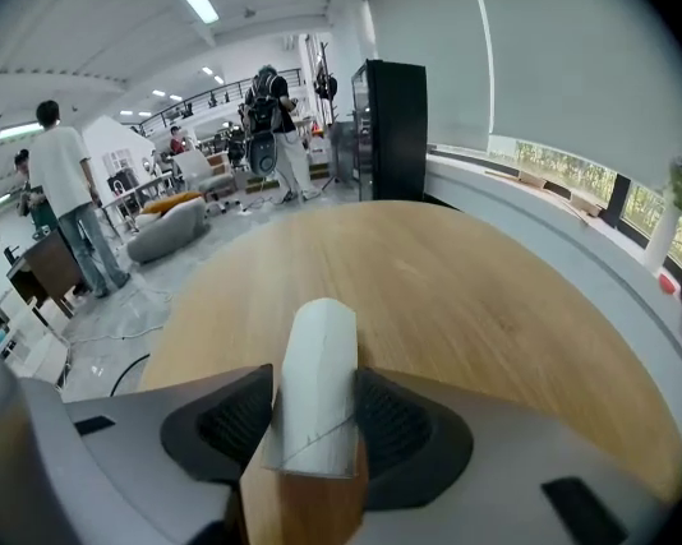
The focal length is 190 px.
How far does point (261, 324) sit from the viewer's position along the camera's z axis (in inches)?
6.43

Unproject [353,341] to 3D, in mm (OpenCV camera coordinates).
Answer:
(8, 42, 113)

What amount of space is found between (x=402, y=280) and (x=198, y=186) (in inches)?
99.18

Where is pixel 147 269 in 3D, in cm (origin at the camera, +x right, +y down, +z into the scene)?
(-162.8, -3.0, 116.7)

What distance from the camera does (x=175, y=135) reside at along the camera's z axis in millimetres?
2860

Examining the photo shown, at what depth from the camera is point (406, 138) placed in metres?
1.078

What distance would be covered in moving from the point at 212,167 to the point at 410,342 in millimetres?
2992

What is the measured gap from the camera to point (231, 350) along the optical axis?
141mm

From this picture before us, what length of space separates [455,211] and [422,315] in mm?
273

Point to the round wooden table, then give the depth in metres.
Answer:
(494, 286), 0.179 metres

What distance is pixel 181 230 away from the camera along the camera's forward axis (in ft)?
4.387

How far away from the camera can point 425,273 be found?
0.205 m

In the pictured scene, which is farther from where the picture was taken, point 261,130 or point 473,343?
point 261,130

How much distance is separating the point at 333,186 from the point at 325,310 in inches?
98.37

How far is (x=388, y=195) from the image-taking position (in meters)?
1.301

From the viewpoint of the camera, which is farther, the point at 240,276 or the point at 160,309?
the point at 160,309

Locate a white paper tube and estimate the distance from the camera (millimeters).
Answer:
(321, 373), 94 millimeters

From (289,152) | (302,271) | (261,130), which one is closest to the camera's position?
(302,271)

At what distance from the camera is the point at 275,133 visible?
1.526 m
